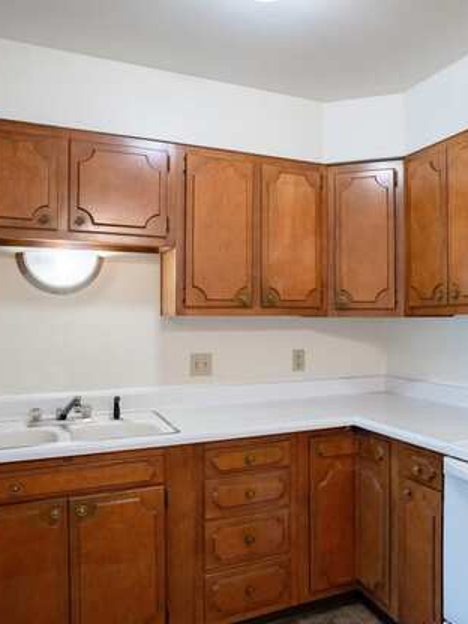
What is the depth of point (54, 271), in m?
2.354
